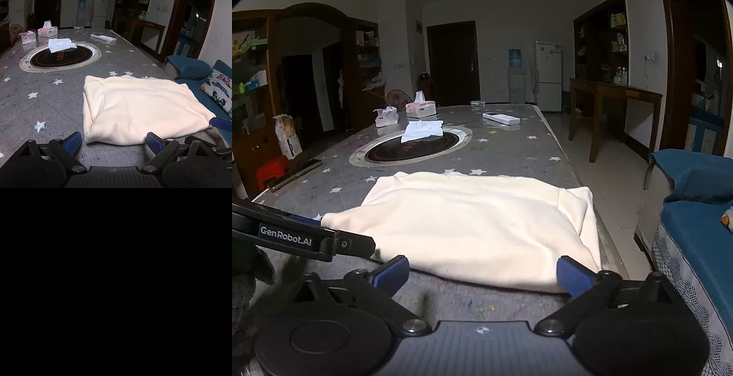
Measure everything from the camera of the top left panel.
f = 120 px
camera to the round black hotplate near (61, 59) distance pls 0.378 m
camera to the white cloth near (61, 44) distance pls 0.484 m
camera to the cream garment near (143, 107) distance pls 0.205 m
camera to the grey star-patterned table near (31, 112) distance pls 0.184 m
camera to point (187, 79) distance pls 1.112 m
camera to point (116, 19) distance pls 2.336 m
